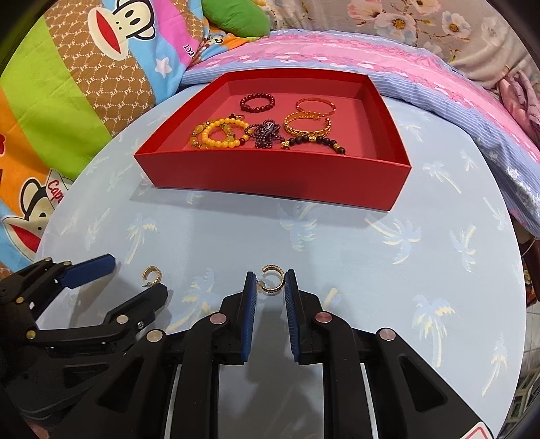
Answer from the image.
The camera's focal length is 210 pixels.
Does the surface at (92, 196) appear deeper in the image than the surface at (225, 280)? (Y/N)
Y
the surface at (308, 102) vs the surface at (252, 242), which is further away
the surface at (308, 102)
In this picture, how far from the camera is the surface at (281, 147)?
about 215 mm
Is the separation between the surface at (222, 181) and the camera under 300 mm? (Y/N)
Y
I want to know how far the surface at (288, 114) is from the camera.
about 255 mm
